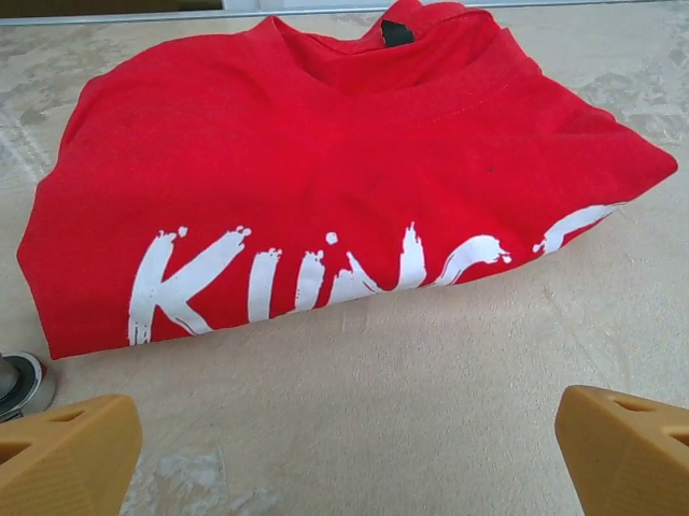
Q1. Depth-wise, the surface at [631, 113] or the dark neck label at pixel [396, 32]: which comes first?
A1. the dark neck label at pixel [396, 32]

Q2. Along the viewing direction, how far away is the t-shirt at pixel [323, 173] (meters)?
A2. ~0.18 m

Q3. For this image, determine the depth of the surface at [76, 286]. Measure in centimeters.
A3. ~15 cm

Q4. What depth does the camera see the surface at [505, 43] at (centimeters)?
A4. ~22 cm

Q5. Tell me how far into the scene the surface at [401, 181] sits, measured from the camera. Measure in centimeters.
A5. ~18 cm

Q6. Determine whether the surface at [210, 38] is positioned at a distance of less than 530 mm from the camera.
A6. yes

